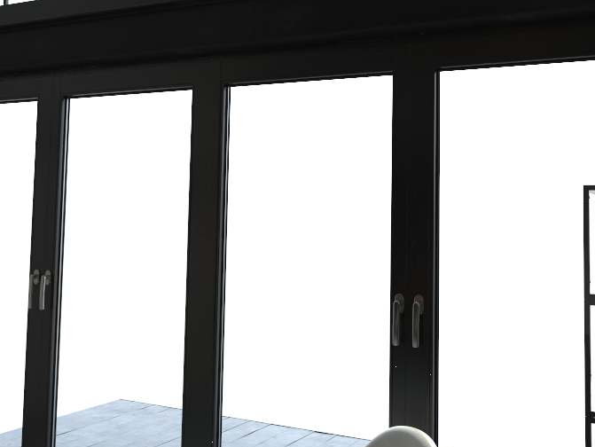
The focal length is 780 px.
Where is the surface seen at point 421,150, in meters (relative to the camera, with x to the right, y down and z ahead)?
(0.51, -0.30, 3.22)

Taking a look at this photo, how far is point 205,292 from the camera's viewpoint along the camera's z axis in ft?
12.0

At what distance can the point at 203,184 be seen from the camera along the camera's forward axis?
12.1 feet

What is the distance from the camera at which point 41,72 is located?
416 centimetres

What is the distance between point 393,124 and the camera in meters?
3.27

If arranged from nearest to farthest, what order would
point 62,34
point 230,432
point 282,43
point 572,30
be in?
point 572,30
point 282,43
point 62,34
point 230,432

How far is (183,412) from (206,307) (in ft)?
1.66

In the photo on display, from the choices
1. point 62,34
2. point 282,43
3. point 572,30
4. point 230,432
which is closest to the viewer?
point 572,30

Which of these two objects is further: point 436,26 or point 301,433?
point 301,433

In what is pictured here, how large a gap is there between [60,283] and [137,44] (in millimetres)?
1322

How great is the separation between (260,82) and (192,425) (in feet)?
5.30

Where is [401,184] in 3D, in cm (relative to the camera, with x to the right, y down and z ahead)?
(43, -16, 326)

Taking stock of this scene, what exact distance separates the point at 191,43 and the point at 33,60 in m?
1.03

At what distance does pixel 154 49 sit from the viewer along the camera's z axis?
377 centimetres

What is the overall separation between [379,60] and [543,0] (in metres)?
0.69

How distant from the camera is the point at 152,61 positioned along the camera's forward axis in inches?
151

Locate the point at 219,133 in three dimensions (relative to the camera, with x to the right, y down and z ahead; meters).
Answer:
(-0.37, -0.42, 3.65)

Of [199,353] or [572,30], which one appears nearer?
[572,30]

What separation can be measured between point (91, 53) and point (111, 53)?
13cm

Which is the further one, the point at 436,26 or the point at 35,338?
the point at 35,338

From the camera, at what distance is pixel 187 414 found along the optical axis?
3.70 meters

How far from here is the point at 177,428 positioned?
241 inches

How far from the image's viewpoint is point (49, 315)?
4.09 metres
